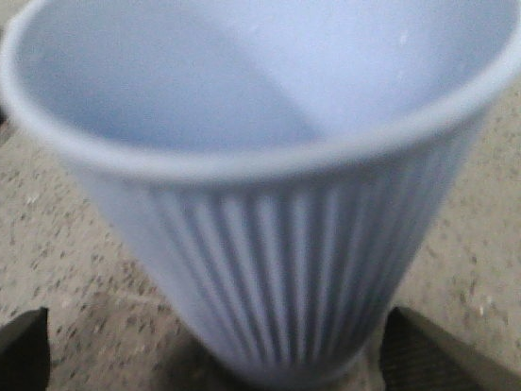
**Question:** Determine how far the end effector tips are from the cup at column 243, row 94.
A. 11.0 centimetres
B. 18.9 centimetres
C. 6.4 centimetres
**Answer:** C

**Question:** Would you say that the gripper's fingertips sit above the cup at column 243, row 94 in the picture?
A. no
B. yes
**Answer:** A

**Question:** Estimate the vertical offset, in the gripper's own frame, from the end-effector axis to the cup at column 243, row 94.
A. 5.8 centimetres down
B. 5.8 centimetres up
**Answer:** B

